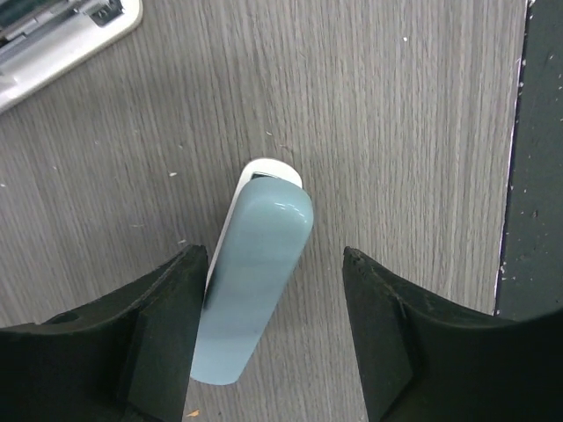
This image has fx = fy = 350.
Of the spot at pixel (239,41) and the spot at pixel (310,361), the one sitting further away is the spot at pixel (310,361).
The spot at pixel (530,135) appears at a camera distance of 7 inches.
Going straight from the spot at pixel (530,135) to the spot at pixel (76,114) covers 9 inches.
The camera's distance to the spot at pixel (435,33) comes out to 6 inches.
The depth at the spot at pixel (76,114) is 6 inches.
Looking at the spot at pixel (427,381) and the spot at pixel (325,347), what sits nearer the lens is the spot at pixel (427,381).
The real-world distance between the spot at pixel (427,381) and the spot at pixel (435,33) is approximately 6 inches.
